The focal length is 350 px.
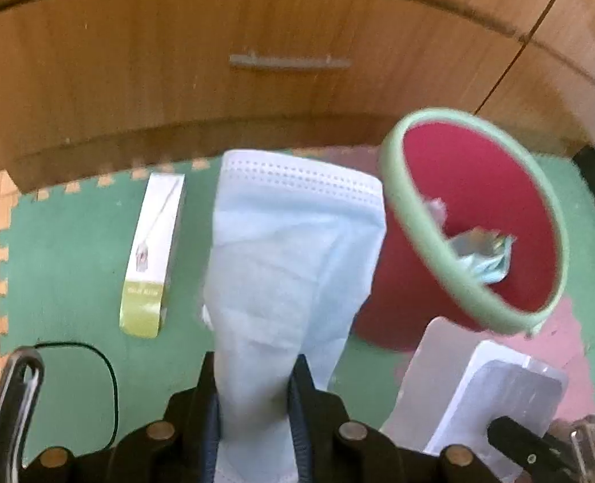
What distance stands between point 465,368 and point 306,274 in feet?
0.29

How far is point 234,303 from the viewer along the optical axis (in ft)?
0.37

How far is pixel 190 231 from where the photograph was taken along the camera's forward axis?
50.1cm

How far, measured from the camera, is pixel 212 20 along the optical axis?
0.31 meters

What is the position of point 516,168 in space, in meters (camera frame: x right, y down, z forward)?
(0.269, -0.093, 0.361)

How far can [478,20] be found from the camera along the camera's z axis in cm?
38.5

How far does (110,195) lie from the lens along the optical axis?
19.55 inches

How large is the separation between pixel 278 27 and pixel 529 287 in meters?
0.39

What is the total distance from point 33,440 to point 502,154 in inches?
27.75

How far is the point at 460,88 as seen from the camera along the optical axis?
1.662 ft

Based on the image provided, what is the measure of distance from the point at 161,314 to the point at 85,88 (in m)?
0.30

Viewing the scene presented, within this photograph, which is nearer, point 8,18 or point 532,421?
point 532,421

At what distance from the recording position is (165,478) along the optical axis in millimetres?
62

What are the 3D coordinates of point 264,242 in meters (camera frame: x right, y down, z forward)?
(-0.011, 0.000, 0.117)

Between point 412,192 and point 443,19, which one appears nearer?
point 412,192

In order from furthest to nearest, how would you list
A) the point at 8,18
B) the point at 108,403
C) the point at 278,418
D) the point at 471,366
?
1. the point at 108,403
2. the point at 8,18
3. the point at 471,366
4. the point at 278,418

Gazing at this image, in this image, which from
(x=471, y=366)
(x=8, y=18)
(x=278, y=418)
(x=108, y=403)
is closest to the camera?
(x=278, y=418)

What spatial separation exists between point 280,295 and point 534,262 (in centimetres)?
35.9

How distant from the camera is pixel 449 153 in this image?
15.54 inches

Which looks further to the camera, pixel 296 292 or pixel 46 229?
pixel 46 229

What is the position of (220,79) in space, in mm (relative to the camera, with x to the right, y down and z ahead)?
(-87, -199, 388)

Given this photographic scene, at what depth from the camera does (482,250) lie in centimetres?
35.0

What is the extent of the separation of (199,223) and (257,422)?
0.43 meters
